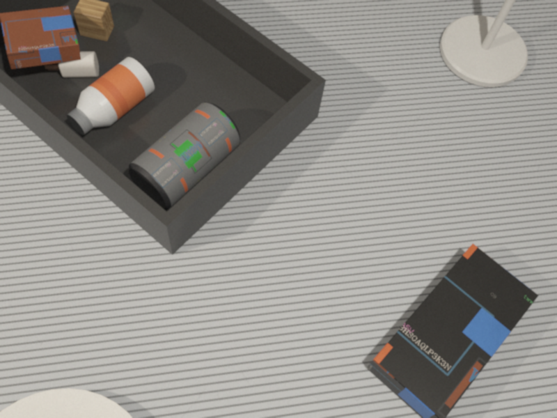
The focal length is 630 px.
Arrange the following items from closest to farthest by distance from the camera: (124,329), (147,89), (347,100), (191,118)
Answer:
(124,329) → (191,118) → (147,89) → (347,100)

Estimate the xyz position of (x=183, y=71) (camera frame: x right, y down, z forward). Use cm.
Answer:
(-12.4, -17.9, 82.7)

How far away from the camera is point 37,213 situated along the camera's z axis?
0.726 metres

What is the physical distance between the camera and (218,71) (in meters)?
0.831

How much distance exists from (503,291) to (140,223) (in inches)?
15.97

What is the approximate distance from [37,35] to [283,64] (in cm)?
29.6

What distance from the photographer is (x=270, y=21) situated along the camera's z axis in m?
0.880

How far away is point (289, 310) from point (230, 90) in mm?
300

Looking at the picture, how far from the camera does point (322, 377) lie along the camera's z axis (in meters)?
0.665

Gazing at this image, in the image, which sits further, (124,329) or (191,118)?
(191,118)

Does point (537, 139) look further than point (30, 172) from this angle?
Yes

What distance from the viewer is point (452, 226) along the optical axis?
0.756 metres

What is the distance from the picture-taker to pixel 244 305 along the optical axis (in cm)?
69.4

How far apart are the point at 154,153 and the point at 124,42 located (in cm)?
22.9

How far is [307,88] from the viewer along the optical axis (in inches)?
29.10

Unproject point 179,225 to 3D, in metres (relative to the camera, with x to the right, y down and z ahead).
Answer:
(-0.105, 0.017, 0.674)

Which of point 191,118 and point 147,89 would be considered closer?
point 191,118

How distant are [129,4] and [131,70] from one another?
163 millimetres

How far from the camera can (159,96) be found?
80.7 centimetres

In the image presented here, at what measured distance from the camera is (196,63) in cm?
83.5

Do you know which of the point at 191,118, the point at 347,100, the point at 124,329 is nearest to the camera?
the point at 124,329

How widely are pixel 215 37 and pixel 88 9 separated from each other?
16.4 centimetres

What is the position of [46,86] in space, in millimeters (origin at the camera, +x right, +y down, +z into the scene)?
(-293, -154, 801)
